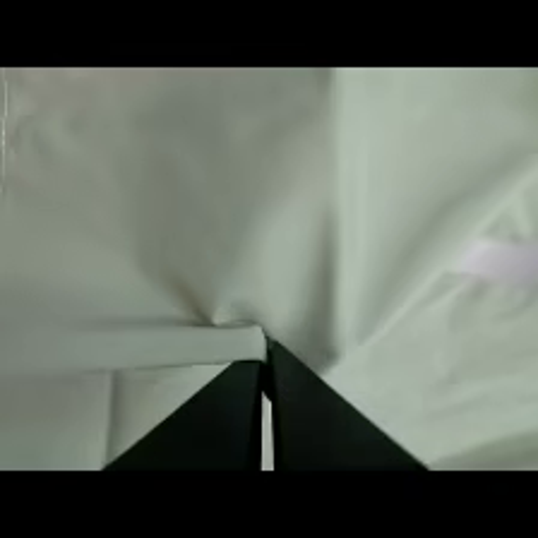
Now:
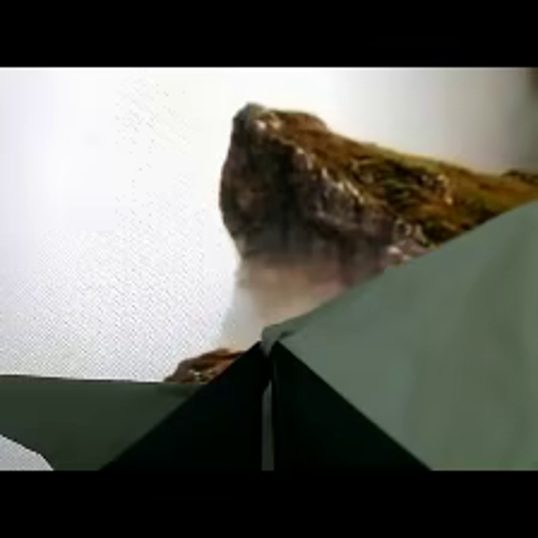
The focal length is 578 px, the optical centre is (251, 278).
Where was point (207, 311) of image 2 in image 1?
out of view
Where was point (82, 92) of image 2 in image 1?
out of view
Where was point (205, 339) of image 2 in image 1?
out of view
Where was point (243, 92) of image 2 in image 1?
out of view
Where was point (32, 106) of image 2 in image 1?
out of view
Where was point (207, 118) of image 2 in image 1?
out of view
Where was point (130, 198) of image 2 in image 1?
out of view
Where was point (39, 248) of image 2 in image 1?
out of view
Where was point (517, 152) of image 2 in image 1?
out of view
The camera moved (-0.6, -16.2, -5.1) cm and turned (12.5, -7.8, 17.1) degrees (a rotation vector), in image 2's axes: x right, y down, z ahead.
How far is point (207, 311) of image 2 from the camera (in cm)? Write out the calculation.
Same point in image 1: out of view, so can't triangulate
Depth by eye ≈ 30.0 cm
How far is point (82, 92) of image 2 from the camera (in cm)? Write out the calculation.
Same point in image 1: out of view, so can't triangulate
Depth by eye ≈ 27.4 cm
